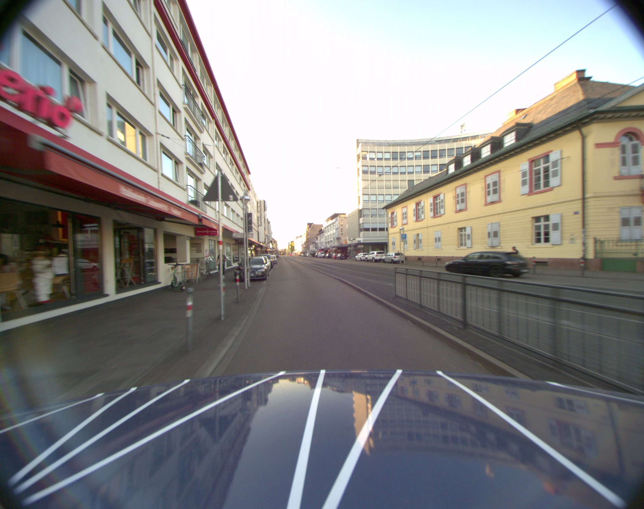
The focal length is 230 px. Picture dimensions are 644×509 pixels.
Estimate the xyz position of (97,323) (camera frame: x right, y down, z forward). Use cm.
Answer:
(-563, 167, 564)

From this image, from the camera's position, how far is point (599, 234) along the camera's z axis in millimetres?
13106

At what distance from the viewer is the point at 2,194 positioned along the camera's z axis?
435 centimetres

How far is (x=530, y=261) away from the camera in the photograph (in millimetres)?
10696

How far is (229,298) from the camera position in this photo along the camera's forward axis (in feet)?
28.8

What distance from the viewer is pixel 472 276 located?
44.5ft

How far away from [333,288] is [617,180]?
17.4m

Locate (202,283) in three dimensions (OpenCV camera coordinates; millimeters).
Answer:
(-7115, 1567, 13336)

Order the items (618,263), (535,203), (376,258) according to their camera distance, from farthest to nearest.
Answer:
(376,258) > (535,203) > (618,263)

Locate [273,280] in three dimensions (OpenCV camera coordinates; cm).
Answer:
(-321, 152, 1468)

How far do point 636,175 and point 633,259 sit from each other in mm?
5171

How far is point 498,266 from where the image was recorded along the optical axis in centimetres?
1163

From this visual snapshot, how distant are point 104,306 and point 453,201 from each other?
27310 millimetres

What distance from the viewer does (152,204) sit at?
4.86 m

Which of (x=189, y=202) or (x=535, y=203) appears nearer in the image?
(x=189, y=202)

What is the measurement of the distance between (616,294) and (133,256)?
16.8 meters

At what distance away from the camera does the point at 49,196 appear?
17.3 feet

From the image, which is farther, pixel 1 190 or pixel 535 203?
pixel 535 203

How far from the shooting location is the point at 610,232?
42.7ft

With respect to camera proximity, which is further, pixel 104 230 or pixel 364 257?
pixel 364 257

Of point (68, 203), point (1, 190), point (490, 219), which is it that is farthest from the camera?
point (490, 219)

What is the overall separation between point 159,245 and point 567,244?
75.7ft

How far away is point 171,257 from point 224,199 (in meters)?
12.9
